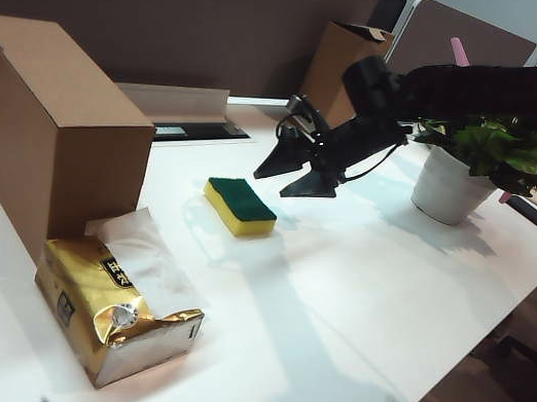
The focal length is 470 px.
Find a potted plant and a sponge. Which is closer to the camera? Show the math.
Potted plant: pixel (469, 161), depth ~ 86.4 cm
Sponge: pixel (240, 205), depth ~ 67.5 cm
Comparison: 67.5 < 86.4
Closer to the camera: sponge
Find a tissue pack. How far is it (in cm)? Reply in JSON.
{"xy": [115, 308], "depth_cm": 40.0}
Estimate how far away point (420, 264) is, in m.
0.800
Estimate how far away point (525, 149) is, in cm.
82.2
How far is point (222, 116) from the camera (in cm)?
99.0
